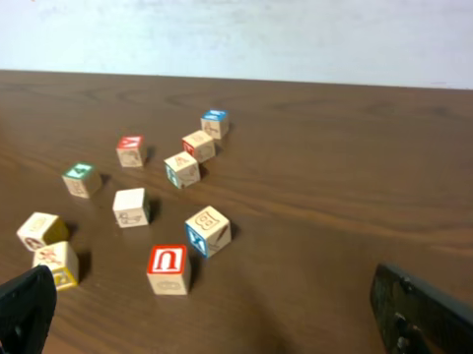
Is the closest approach of the TCP's axis to the blue-faced cube at pixel x=215, y=122 within 2 cm? (Y/N)
N

How far ahead of the fingertips, along the gripper's axis, is the blue-faced cube at pixel x=215, y=122? Round it.
Still 36 cm.

